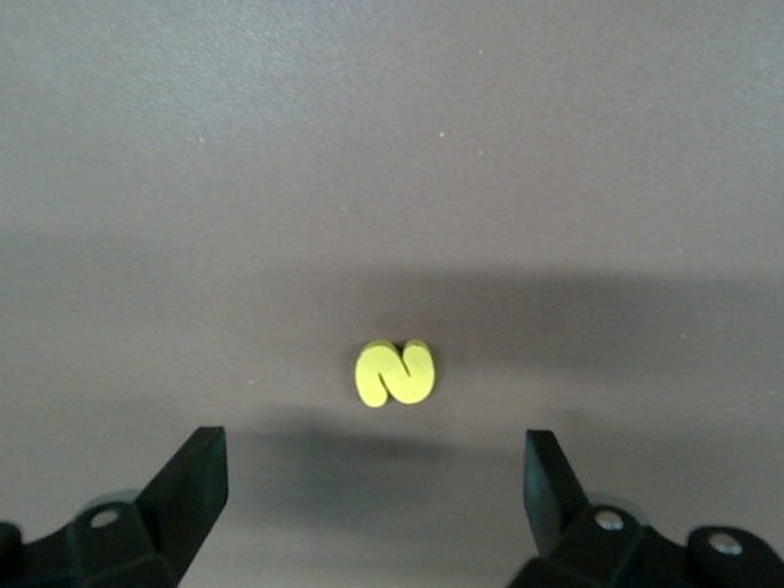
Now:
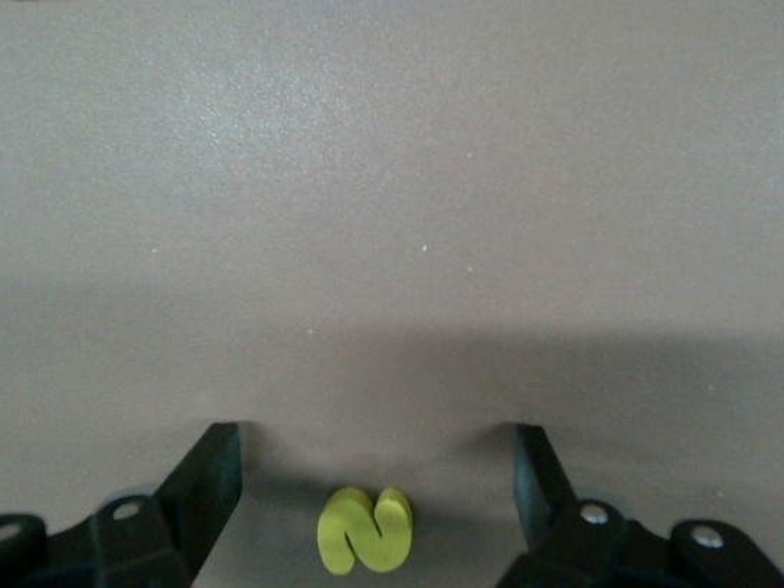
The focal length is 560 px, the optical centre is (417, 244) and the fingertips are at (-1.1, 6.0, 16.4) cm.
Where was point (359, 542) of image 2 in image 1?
[390, 380]
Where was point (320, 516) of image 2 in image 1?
[357, 361]
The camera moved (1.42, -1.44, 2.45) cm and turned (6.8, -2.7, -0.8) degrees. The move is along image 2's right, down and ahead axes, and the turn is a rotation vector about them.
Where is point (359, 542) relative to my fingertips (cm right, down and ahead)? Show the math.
Same point in image 1: (390, 380)
Lens distortion: small
Without the rotation = (390, 380) rotated by (-6.8, 2.7, 0.8) degrees = (413, 452)
Shift in y = 452 - 542 = -90 px
Pixels from centre = 452 - 244 = 208 px
Depth = (focal length · move down - pixels from centre · move ahead) / shift = (560 · (-1.44) - 208 · 2.45) / (-90) = (-806.4 - 509.6) / (-90) = -1316 / (-90) = 14.6 cm
Right of the camera = (x - centre x) · depth / focal length = (359 - 417) · 14.6 / 560 = -1.5 cm
Down from the camera = (y - centre y) · depth / focal length = (542 - 244) · 14.6 / 560 = 7.8 cm
From the fingertips = (right, down, depth) - fingertips = (-1.5, 7.8, 14.6) - (-1.1, 6.0, 16.4) = (-0.4, 1.8, -1.8) cm
Is that point where the fingertips would close? maybe
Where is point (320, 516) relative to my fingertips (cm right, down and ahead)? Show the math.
Same point in image 1: (357, 361)
Lens distortion: small
Without the rotation = (357, 361) rotated by (-6.8, 2.7, 0.8) degrees = (380, 431)
Shift in y = 431 - 516 = -85 px
Pixels from centre = 431 - 244 = 187 px
Depth = (focal length · move down - pixels from centre · move ahead) / shift = (560 · (-1.44) - 187 · 2.45) / (-85) = (-806.4 - 458.15) / (-85) = -1264.55 / (-85) = 14.9 cm
Right of the camera = (x - centre x) · depth / focal length = (320 - 417) · 14.9 / 560 = -2.6 cm
Down from the camera = (y - centre y) · depth / focal length = (516 - 244) · 14.9 / 560 = 7.2 cm
From the fingertips = (right, down, depth) - fingertips = (-2.6, 7.2, 14.9) - (-1.1, 6.0, 16.4) = (-1.5, 1.2, -1.5) cm
Is that point where the fingertips would close? maybe
